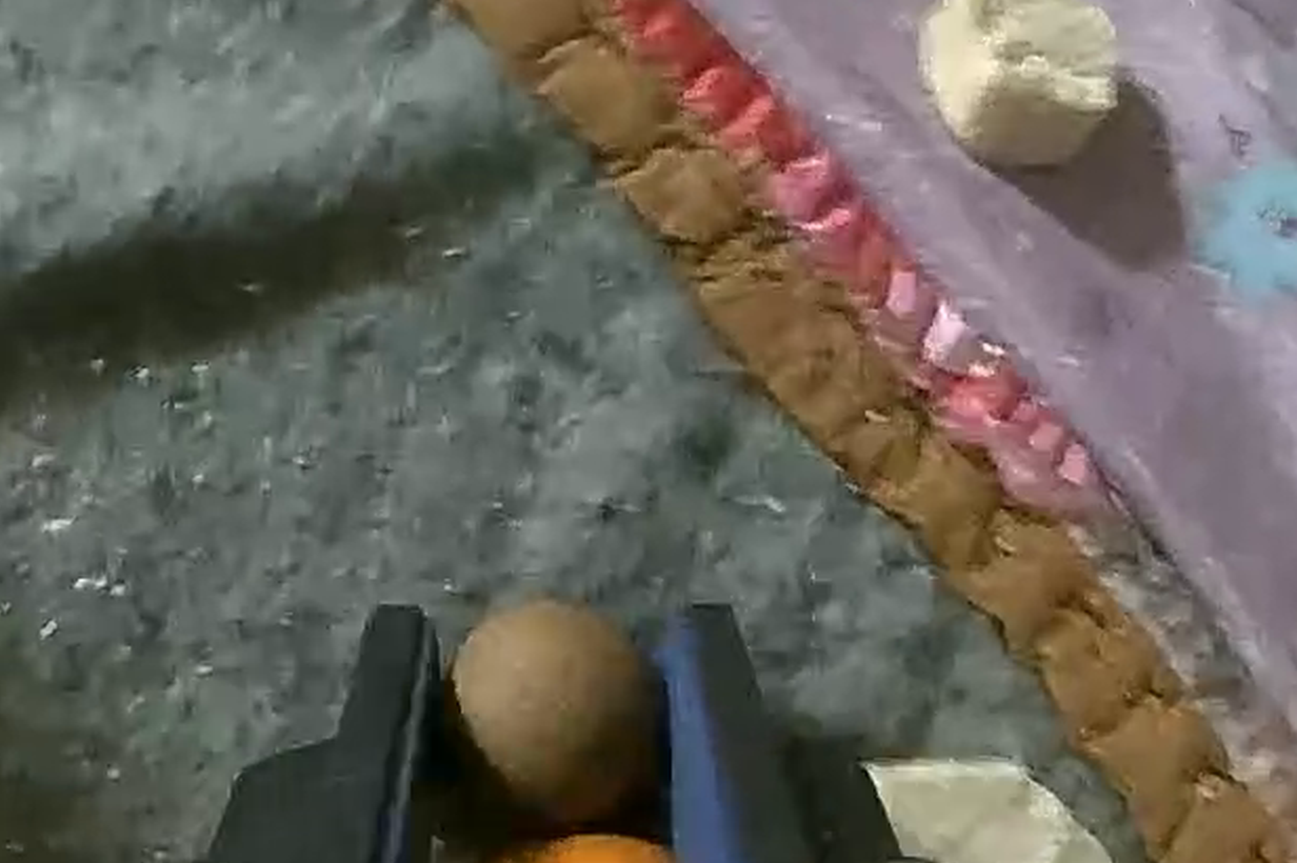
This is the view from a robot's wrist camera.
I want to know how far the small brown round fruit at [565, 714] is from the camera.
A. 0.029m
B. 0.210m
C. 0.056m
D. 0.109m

D. 0.109m

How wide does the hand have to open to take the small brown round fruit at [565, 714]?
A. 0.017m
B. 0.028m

A. 0.017m

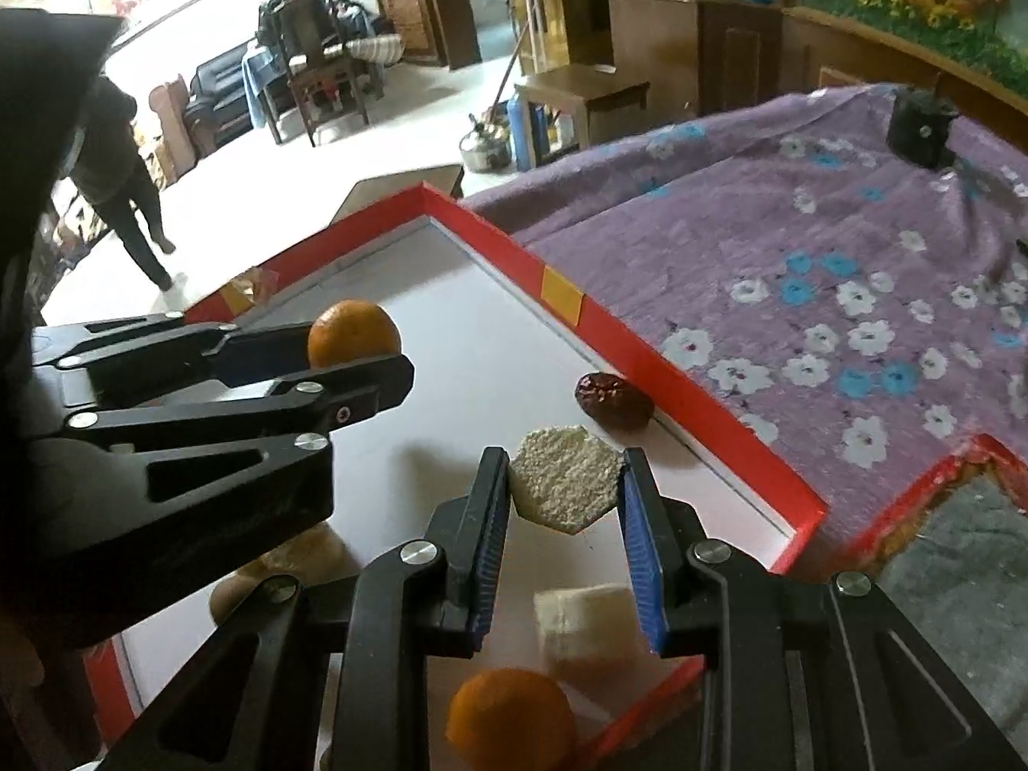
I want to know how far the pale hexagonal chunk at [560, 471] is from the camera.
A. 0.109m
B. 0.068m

A. 0.109m

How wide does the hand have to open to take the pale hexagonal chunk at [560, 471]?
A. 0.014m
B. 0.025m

B. 0.025m

